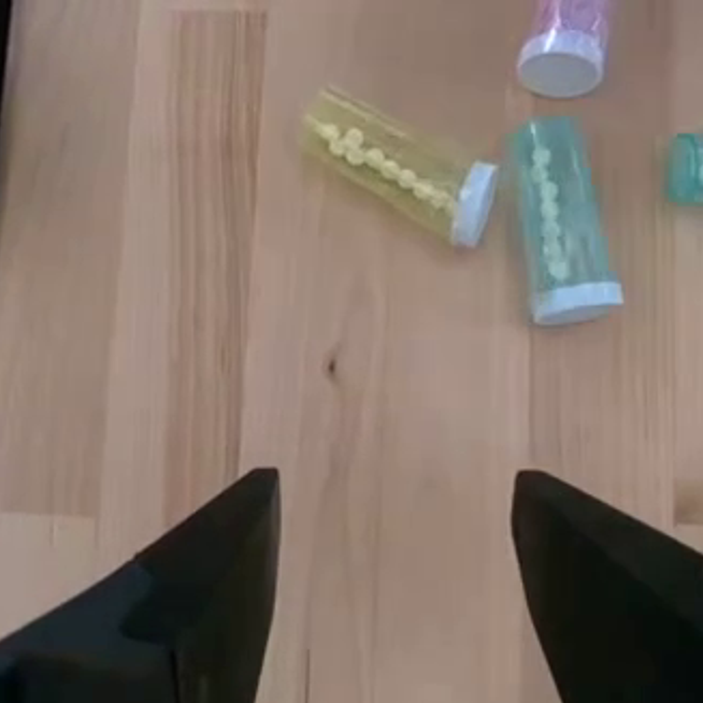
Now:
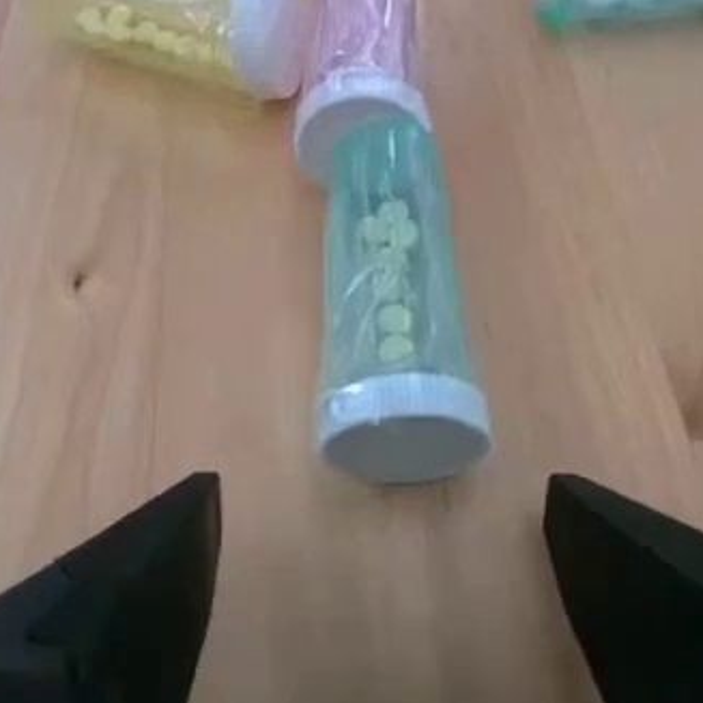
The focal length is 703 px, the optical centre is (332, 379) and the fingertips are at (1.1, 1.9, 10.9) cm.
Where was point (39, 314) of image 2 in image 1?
[308, 388]
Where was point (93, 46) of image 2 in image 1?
[332, 158]
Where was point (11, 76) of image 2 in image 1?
[272, 177]
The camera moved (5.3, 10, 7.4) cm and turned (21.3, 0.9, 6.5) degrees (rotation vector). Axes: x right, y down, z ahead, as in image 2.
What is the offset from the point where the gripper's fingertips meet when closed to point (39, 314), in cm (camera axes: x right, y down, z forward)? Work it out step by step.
In image 1: (308, 388)
Lens distortion: small
With the camera's turn undone = (308, 388) rotated by (-21.3, -0.9, -6.5) degrees = (312, 667)
Shift in y = 667 - 314 = 353 px
Pixels from centre = 667 - 379 = 288 px
Depth = (focal length * move down - pixels from centre * move ahead) / shift = (703 * 10 - 288 * 7.4) / 353 = (7030 - 2131.2) / 353 = 4898.8 / 353 = 13.9 cm
Right of the camera = (x - centre x) * depth / focal length = (39 - 332) * 13.9 / 703 = -5.8 cm
Down from the camera = (y - centre y) * depth / focal length = (314 - 379) * 13.9 / 703 = -1.3 cm
From the fingertips = (right, down, depth) - fingertips = (-5.8, -1.3, 13.9) - (1.1, 1.9, 10.9) = (-6.9, -3.2, 3.0) cm
Between the fingers? no
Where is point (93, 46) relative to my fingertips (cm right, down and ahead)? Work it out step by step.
In image 1: (332, 158)
Lens distortion: small
With the camera's turn undone = (332, 158) rotated by (-21.3, -0.9, -6.5) degrees = (312, 428)
Shift in y = 428 - 46 = 382 px
Pixels from centre = 428 - 379 = 49 px
Depth = (focal length * move down - pixels from centre * move ahead) / shift = (703 * 10 - 49 * 7.4) / 382 = (7030 - 362.6) / 382 = 6667.4 / 382 = 17.5 cm
Right of the camera = (x - centre x) * depth / focal length = (93 - 332) * 17.5 / 703 = -5.9 cm
Down from the camera = (y - centre y) * depth / focal length = (46 - 379) * 17.5 / 703 = -8.3 cm
From the fingertips = (right, down, depth) - fingertips = (-5.9, -8.3, 17.5) - (1.1, 1.9, 10.9) = (-7.0, -10.2, 6.6) cm
Between the fingers? no
